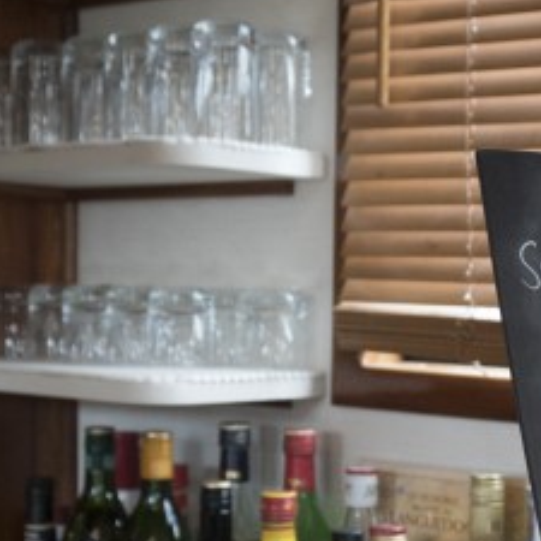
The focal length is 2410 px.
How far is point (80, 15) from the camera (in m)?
2.464
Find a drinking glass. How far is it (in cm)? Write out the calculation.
Position in the image: (229, 82)
Endpoints: (229, 22), (229, 140)
Apparent size = 140 - 22 = 118 px
Physical size ~ 10.5 cm
Distance from the camera = focal length * physical size / apparent size = 2410 * 10.5 / 118 = 214.4 cm
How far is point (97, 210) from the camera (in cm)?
246.9
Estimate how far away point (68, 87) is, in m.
2.219
